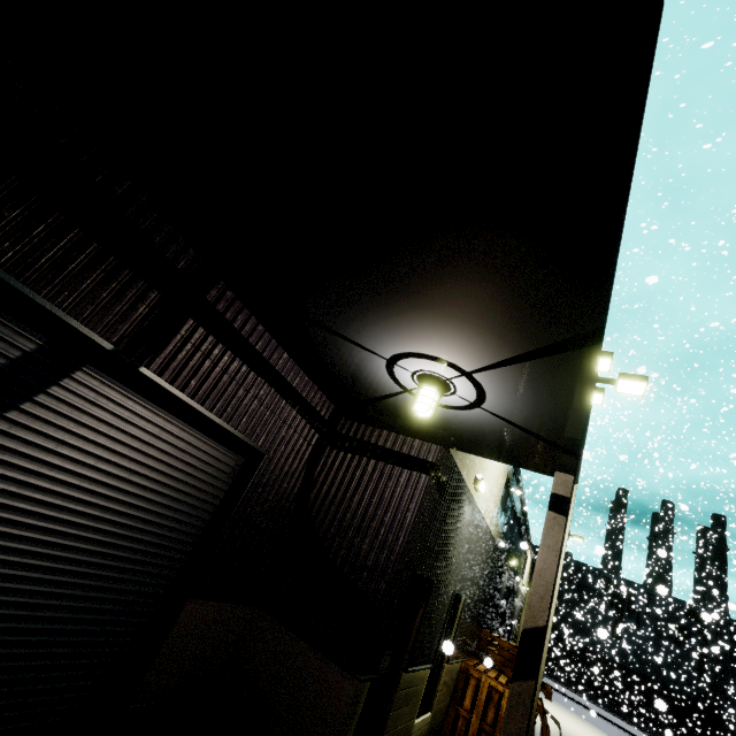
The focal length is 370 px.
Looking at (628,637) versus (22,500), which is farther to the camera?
(628,637)

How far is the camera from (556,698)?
30.1 metres

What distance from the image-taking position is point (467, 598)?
32.4 feet

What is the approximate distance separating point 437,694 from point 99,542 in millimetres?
8680

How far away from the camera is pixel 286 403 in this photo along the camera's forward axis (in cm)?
577

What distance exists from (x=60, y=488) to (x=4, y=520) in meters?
0.44

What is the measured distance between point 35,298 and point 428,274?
3.21 metres

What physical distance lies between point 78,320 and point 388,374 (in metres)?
3.23

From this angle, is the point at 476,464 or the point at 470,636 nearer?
the point at 476,464

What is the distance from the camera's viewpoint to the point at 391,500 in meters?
5.98

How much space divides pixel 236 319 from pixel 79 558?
309cm

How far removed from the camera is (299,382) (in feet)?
19.5

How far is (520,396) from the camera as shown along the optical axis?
12.6ft

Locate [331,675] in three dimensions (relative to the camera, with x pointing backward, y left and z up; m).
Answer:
(-4.94, 0.49, -4.13)

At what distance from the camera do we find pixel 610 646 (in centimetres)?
5162

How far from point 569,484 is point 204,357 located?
4.99 m

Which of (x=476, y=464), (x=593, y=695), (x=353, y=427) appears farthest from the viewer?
(x=593, y=695)

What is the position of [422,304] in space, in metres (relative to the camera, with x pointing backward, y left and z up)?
(-3.23, -0.48, 0.56)

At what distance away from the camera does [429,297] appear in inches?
123

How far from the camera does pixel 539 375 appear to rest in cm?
339

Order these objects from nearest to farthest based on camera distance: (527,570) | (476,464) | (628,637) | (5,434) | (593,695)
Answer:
1. (5,434)
2. (476,464)
3. (527,570)
4. (593,695)
5. (628,637)

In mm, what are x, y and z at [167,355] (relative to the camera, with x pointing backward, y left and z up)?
(-4059, 2213, 133)

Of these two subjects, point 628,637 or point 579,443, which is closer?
point 579,443
